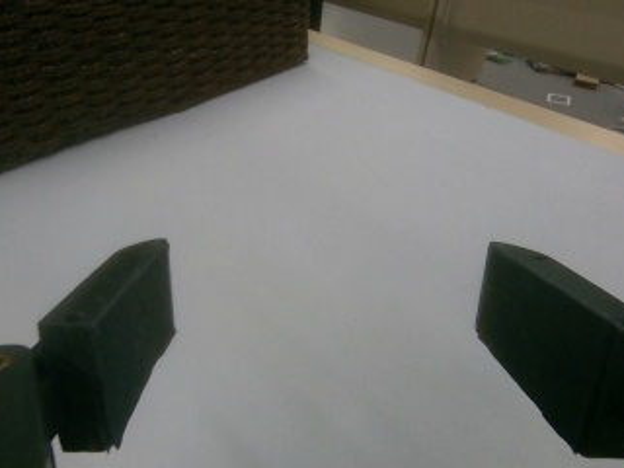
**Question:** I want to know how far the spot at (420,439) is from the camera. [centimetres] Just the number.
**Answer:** 18.9

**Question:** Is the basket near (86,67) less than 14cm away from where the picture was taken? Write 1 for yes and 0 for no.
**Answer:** 0

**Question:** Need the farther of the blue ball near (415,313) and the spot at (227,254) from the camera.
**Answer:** not found

